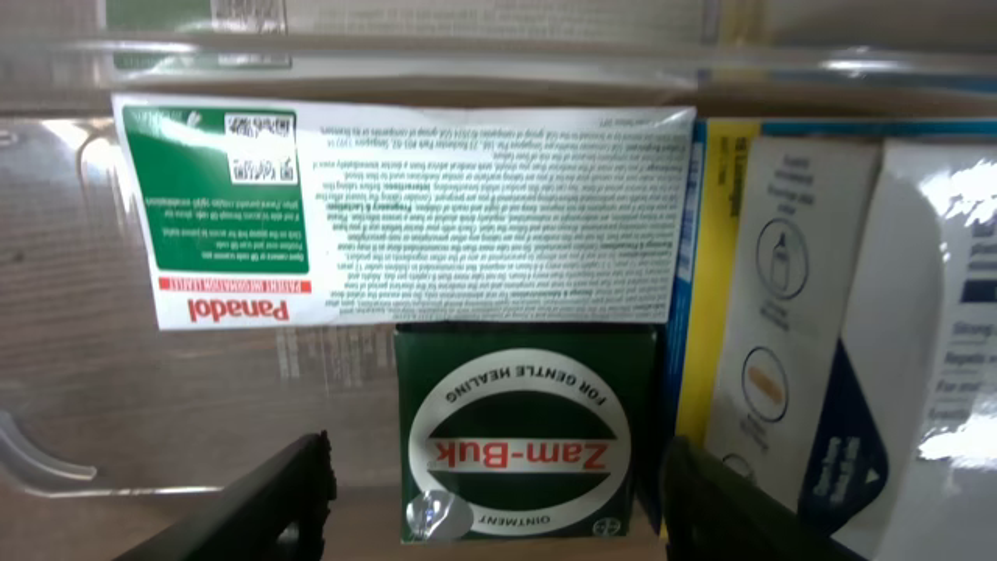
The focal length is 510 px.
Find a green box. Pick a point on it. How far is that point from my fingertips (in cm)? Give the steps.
Where the fingertips would meet: pixel (493, 460), depth: about 9.5 cm
Green box: pixel (524, 396), depth: about 12.5 cm
Forward = object depth - fingertip depth = 12.5 - 9.5 = 3.0 cm
Right of the fingertips: about 0.7 cm
Down from the fingertips: about -0.5 cm
Total distance = sqrt(forward^2 + right^2 + down^2) = sqrt(3.0^2 + 0.7^2 + (-0.5)^2) = 3.1 cm
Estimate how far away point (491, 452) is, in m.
0.128
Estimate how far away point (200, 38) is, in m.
0.125
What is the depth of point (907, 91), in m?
0.142
